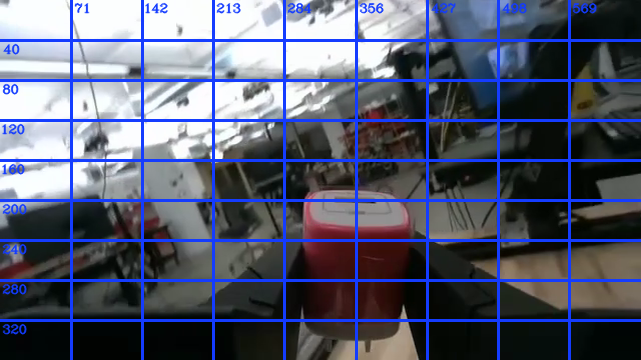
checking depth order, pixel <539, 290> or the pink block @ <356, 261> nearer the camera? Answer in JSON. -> {"answer": "pink block @ <356, 261>"}
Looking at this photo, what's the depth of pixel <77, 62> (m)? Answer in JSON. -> {"answer_m": 3.15}
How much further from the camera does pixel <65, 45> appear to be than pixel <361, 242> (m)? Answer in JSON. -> {"answer_m": 2.92}
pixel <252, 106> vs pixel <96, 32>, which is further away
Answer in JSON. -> {"answer": "pixel <252, 106>"}
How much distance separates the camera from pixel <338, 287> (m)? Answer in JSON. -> {"answer_m": 0.09}
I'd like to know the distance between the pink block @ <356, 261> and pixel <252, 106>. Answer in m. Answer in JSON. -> {"answer_m": 4.90}
